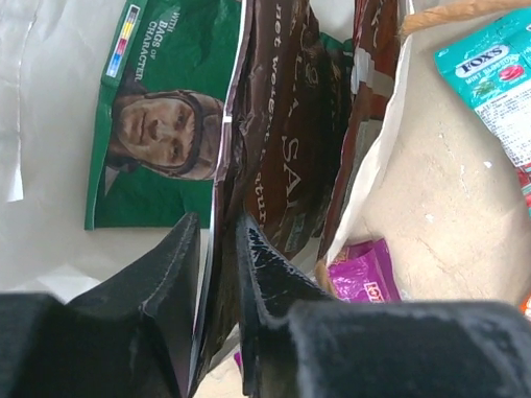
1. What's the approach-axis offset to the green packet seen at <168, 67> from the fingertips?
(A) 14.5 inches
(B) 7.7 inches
B
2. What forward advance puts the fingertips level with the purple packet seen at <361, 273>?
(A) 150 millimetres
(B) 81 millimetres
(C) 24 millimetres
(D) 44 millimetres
B
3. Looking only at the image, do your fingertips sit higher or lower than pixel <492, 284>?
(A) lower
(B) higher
B
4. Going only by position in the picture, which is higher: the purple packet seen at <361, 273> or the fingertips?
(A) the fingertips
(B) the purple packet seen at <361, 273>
A
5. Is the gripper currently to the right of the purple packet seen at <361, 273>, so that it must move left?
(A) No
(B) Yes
A
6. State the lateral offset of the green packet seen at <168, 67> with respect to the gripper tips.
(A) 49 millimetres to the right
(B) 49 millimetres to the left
B
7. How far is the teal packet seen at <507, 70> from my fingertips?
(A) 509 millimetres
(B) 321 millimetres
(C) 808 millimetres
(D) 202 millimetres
B
